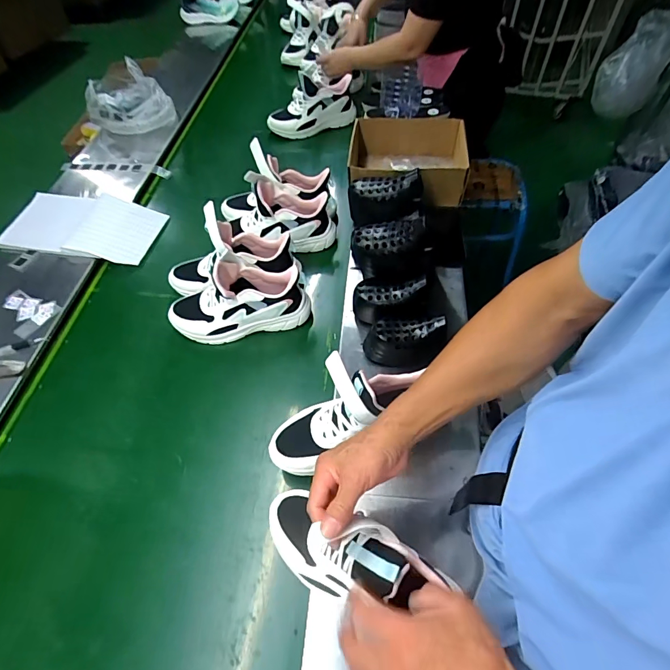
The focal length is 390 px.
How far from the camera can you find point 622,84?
5.181 feet

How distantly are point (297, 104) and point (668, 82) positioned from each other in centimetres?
166.5

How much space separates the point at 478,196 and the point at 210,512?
1104mm

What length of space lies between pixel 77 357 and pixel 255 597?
21.45 inches

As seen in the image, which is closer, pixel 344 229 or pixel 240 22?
pixel 344 229

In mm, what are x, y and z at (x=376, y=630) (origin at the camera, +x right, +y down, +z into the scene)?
(35, 248, 332)

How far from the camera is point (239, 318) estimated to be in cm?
73.9

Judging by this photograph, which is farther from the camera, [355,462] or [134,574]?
[134,574]

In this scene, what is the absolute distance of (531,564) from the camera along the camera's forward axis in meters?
0.32

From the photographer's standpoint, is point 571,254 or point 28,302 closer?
point 571,254

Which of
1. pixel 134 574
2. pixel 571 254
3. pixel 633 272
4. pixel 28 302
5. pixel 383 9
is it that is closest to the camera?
pixel 633 272

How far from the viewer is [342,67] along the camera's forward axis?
4.072 feet

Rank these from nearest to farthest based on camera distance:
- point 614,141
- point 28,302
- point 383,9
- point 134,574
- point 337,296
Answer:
point 134,574 < point 28,302 < point 337,296 < point 383,9 < point 614,141

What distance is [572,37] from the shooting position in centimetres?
202.6

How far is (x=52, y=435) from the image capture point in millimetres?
674

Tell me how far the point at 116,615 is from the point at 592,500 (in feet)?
1.99

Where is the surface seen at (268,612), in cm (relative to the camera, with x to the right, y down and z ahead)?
(-8.8, 36.9, 52.5)

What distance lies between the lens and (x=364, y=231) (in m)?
0.69

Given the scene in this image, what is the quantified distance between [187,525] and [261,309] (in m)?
0.37

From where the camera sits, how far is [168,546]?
1.896 ft

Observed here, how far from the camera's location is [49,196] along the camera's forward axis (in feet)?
3.23

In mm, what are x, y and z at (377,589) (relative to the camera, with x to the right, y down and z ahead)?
(44, 261, 405)

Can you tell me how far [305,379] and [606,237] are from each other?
1.691 ft
